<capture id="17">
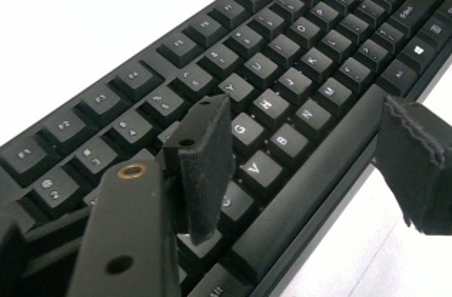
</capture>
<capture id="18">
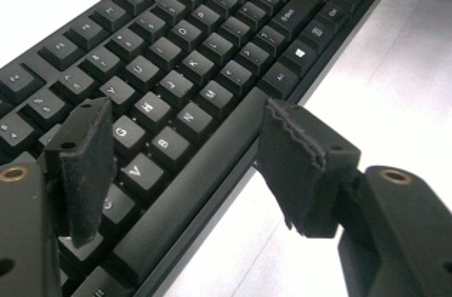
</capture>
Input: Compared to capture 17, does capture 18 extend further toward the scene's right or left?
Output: right
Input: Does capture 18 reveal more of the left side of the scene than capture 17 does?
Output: no
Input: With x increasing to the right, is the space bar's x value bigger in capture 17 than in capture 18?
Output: yes
